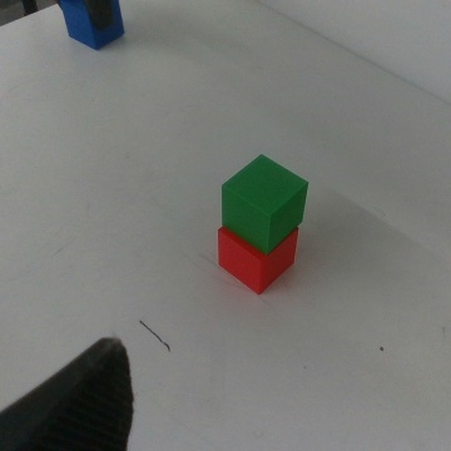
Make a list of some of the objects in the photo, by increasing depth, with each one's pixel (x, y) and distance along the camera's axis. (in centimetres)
green cube: [264, 202], 42.4 cm
red cube: [256, 269], 47.5 cm

